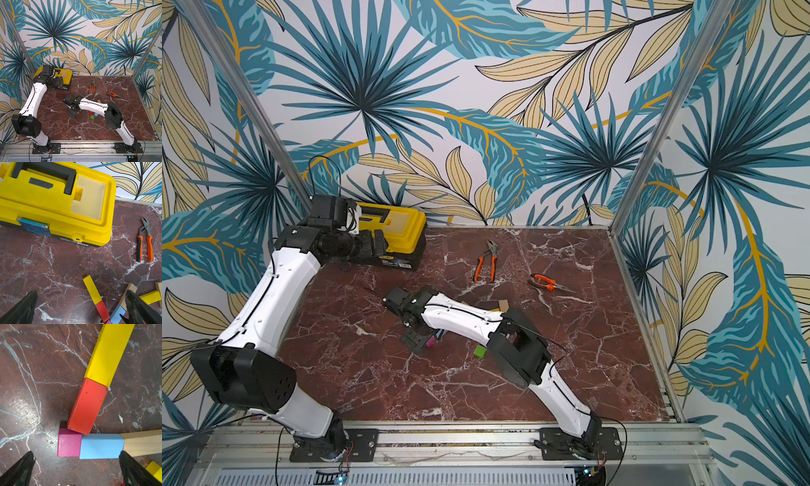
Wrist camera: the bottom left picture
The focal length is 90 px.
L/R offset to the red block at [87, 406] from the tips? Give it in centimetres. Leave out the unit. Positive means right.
1.3

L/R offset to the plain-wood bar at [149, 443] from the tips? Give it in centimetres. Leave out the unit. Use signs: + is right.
10.6

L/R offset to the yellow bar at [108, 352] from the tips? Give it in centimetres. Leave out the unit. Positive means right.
3.4

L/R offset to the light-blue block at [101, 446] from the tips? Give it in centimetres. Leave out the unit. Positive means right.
3.3

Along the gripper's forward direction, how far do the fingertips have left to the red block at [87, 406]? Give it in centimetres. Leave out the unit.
3.3

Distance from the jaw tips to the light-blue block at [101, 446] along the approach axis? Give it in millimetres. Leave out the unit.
23

